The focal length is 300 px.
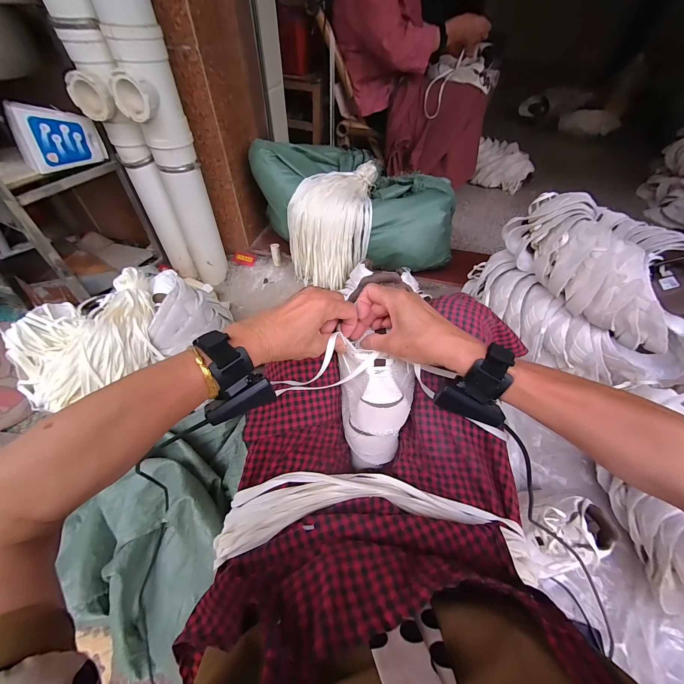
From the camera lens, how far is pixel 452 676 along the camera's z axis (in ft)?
0.542

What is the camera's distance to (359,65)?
1068mm

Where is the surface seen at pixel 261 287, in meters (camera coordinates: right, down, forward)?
(-0.288, -0.194, 1.056)

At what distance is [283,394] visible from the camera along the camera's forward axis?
0.390 meters

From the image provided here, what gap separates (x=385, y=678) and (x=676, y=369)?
37.31 inches

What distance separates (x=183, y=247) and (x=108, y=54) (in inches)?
19.36

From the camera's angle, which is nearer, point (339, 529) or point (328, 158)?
point (339, 529)

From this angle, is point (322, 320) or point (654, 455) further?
point (322, 320)

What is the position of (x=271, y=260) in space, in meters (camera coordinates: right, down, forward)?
(-0.263, -0.304, 1.099)

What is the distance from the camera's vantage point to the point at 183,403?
245 mm

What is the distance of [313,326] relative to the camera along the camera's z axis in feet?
1.037

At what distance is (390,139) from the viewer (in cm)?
112.5

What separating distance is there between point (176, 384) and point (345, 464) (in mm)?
252

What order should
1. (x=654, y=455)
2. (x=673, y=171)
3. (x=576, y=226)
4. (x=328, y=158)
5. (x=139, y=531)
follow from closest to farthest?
(x=654, y=455) → (x=139, y=531) → (x=576, y=226) → (x=328, y=158) → (x=673, y=171)

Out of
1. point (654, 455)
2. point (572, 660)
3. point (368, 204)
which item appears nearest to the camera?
point (572, 660)

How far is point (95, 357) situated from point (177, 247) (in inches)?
23.07

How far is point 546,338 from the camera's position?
685 millimetres

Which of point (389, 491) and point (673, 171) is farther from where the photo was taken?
point (673, 171)

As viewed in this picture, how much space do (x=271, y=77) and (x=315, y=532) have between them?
55.10 inches

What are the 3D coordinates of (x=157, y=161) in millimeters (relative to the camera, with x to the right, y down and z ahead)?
(-500, -489, 802)

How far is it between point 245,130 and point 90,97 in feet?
1.315

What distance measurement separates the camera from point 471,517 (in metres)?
0.325

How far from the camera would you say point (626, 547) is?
61.5 centimetres
